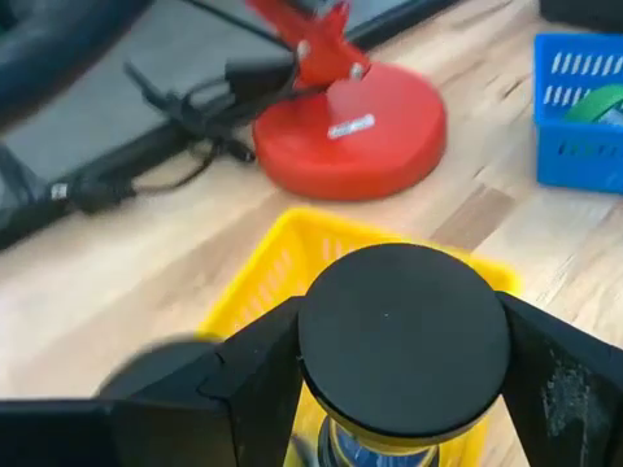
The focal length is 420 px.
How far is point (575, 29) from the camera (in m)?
0.421
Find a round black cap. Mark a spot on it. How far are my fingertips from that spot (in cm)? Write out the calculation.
Where the fingertips would meet: at (401, 311), depth ≈ 11.0 cm
Round black cap: at (321, 357), depth ≈ 8.5 cm
Forward = object depth - fingertip depth = 8.5 - 11.0 = -2.5 cm
Right of the fingertips ≈ -1.8 cm
Down from the fingertips ≈ 0.5 cm
Straight-line distance = √(forward² + right² + down²) = √((-2.5)² + (-1.8)² + 0.5²) = 3.1 cm
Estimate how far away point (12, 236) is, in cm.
27.8
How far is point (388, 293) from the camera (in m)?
0.094
